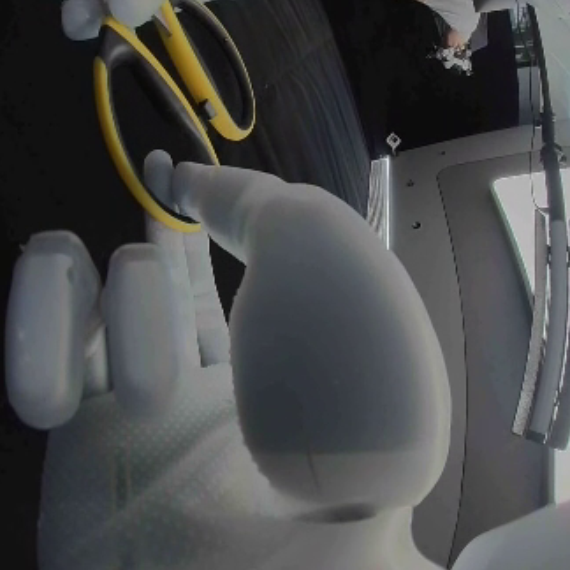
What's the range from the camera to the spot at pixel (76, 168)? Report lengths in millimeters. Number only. 278
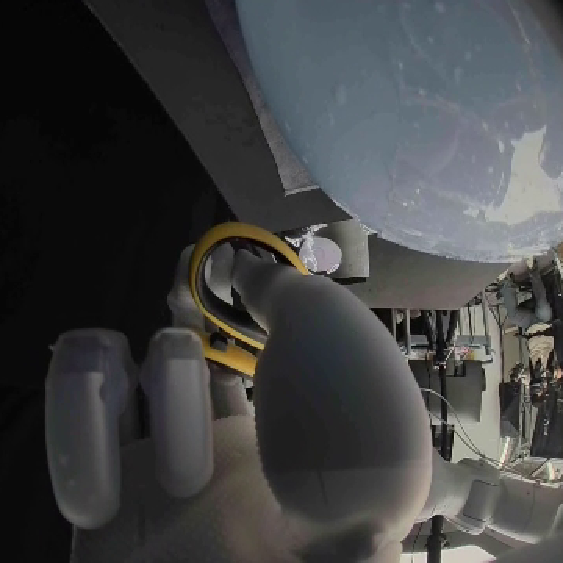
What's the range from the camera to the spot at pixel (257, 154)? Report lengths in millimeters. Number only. 253
